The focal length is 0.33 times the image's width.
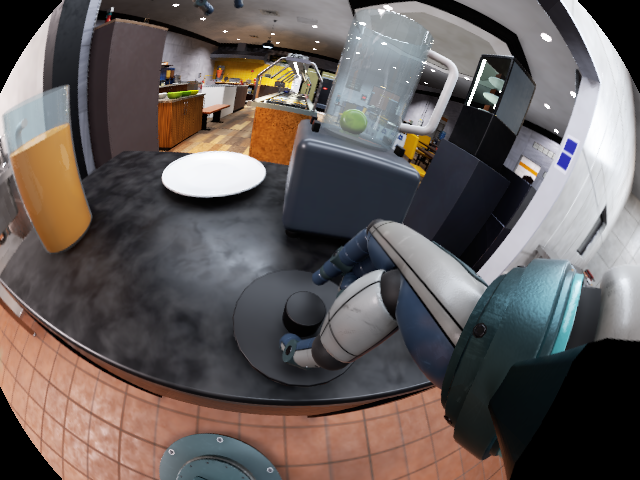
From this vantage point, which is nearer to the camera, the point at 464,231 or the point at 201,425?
the point at 201,425

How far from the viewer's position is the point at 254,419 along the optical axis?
68.2cm

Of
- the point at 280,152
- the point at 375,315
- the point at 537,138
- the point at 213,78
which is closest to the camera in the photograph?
the point at 375,315

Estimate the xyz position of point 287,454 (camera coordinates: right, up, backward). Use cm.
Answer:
(-14.3, -94.4, -58.3)

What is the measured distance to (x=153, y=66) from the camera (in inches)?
26.00

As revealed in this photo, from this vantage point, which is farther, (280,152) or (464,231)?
(280,152)

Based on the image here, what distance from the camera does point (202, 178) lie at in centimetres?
35.3

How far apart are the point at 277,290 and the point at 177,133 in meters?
3.474

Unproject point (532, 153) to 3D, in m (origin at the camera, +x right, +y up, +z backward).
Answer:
(5.564, 2.265, -3.198)

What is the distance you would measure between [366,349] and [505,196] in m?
2.158

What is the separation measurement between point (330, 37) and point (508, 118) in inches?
246.60

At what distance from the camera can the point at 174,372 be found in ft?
0.423

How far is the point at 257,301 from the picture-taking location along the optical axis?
192 mm

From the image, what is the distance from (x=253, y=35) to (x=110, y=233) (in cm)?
936.0

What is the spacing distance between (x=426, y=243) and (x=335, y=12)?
515.2 centimetres

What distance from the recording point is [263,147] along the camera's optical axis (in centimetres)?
205.0

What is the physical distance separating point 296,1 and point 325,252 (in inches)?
195.32

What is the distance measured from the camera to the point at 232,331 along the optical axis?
0.179m

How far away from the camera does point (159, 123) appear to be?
82.28 inches

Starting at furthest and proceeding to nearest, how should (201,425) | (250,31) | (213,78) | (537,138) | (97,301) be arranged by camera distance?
(213,78)
(250,31)
(537,138)
(201,425)
(97,301)

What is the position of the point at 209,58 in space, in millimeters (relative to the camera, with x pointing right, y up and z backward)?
(-5125, 8419, -6304)

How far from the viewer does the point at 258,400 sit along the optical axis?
138mm

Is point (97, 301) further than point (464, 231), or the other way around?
point (464, 231)
